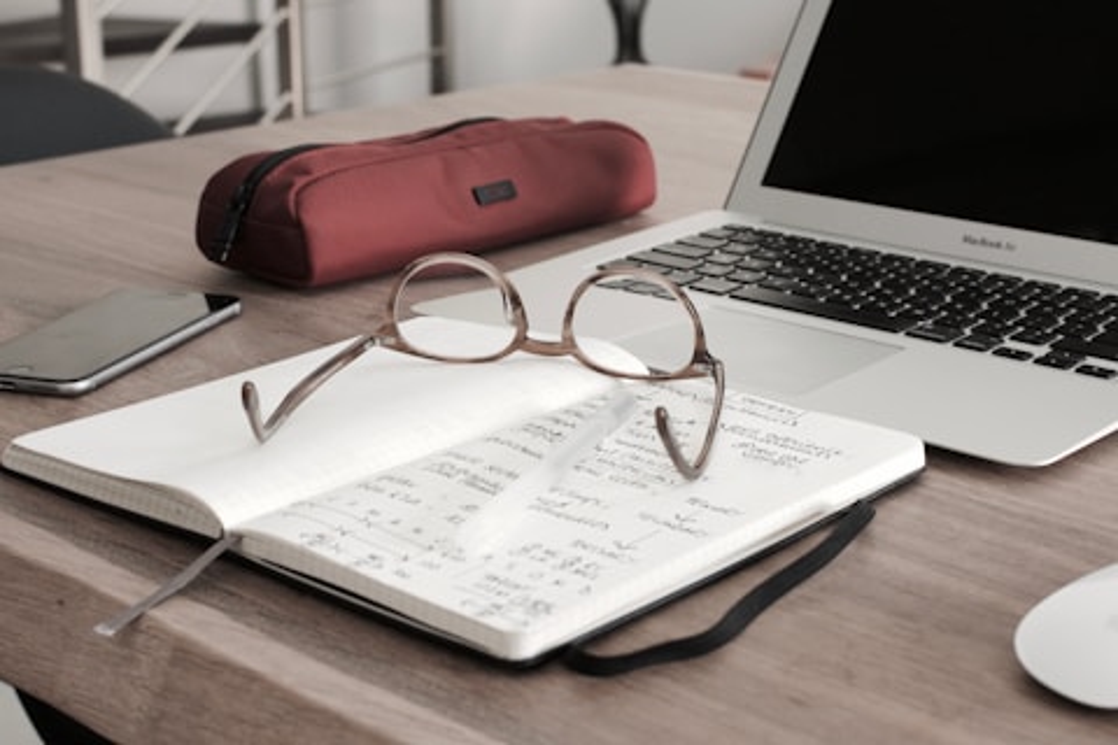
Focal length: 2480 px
**Question:** What is the depth value of the keyboard key at (823, 308)?
A: 79 inches
B: 40 inches
**Answer:** B: 40 inches

**Question:** Which one is physically bigger: the eyeglasses, or the notebook page at (578, 520)?
A: the notebook page
B: the eyeglasses
**Answer:** A: the notebook page

**Question:** Whats the length of the pencil case at (420, 194)
A: 8 inches
B: 4 inches
**Answer:** A: 8 inches

